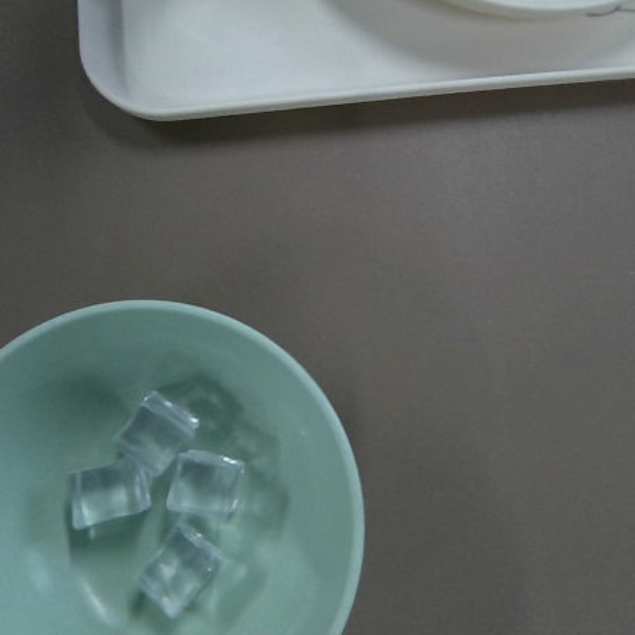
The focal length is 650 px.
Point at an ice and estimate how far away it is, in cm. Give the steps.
Location: (184, 564)
Opposite edges: (157, 553), (201, 589)
Span in the image = √((201 - 157)² + (589 - 553)²) = 57 px
Physical span ≈ 2.0 cm
Depth = focal length × physical span / span in the image = 650 × 2.0 / 57 = 22.8 cm
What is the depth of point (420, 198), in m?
0.268
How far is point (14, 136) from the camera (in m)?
0.269
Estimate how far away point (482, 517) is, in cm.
24.3
